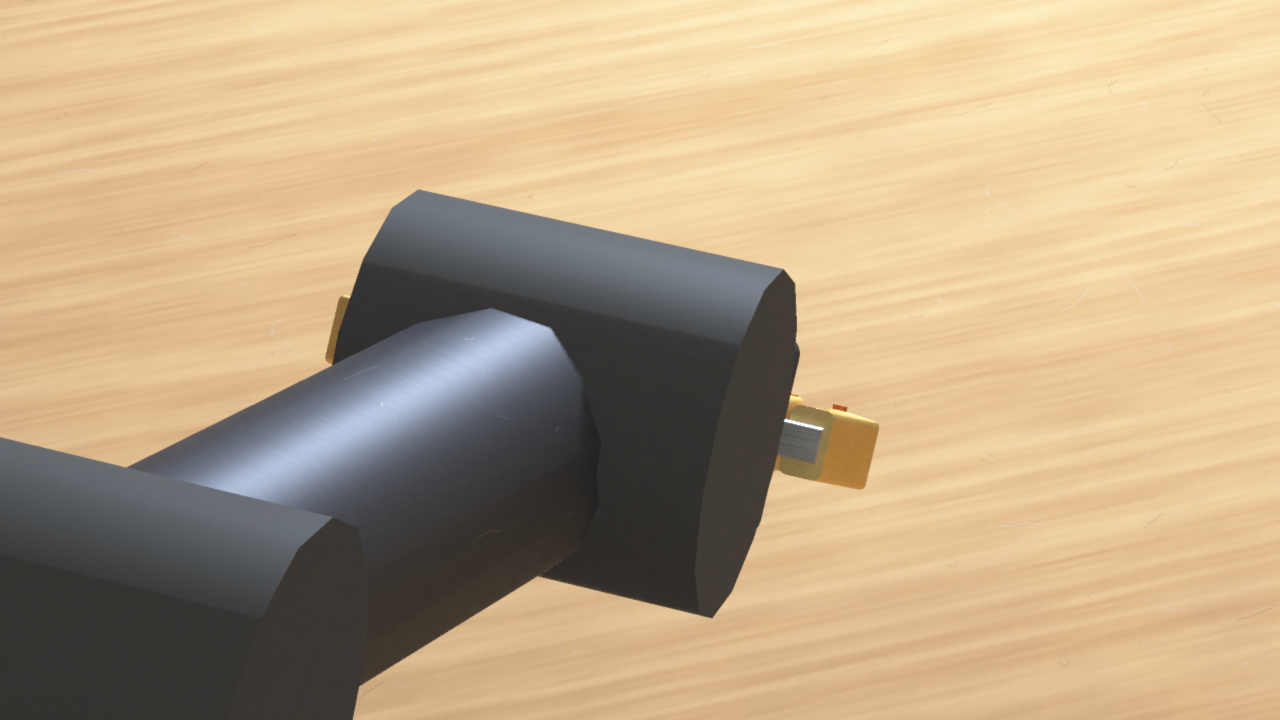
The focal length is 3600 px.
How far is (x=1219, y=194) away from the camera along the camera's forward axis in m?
1.502

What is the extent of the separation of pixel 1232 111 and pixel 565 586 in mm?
399

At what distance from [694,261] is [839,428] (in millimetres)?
183

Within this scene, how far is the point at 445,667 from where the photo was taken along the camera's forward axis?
130.4 centimetres

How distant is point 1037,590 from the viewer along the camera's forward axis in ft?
4.379

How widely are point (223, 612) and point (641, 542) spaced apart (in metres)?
0.163

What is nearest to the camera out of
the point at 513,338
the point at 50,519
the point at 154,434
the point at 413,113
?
the point at 50,519

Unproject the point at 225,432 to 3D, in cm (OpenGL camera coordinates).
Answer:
(-8.7, -1.5, -75.3)

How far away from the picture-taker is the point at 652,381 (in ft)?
2.656

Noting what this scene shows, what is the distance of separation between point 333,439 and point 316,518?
0.055 metres

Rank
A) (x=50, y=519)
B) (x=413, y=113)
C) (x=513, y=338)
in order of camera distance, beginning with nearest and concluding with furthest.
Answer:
1. (x=50, y=519)
2. (x=513, y=338)
3. (x=413, y=113)

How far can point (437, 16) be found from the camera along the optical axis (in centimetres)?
158.5

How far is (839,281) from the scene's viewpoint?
146.0 cm

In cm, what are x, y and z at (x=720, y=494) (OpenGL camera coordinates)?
(1.8, -3.1, -82.6)

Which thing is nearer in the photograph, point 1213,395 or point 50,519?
point 50,519

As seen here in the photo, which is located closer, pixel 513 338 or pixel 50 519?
pixel 50 519

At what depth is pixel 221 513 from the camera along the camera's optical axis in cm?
69.7

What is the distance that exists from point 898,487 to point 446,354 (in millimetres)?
596

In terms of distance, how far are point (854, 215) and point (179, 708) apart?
2.784 feet

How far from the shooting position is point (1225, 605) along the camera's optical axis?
4.364 ft

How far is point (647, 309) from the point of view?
0.818m

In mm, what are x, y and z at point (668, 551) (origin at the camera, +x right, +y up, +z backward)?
(6, -43, -816)

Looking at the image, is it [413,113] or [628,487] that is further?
[413,113]
